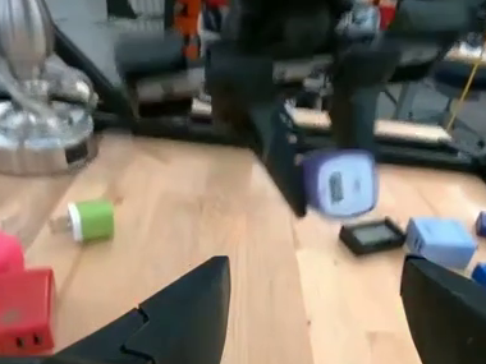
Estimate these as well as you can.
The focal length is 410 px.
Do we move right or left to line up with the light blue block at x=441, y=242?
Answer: Right.
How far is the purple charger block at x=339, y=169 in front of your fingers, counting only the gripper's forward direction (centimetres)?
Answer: 8.3cm.
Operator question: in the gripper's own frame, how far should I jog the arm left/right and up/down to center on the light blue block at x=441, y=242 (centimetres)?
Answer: Right by 14.8cm and down by 11.9cm.
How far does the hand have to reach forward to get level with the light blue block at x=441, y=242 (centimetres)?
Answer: 25.7cm.
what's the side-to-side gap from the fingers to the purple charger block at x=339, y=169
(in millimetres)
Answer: Right by 19mm.
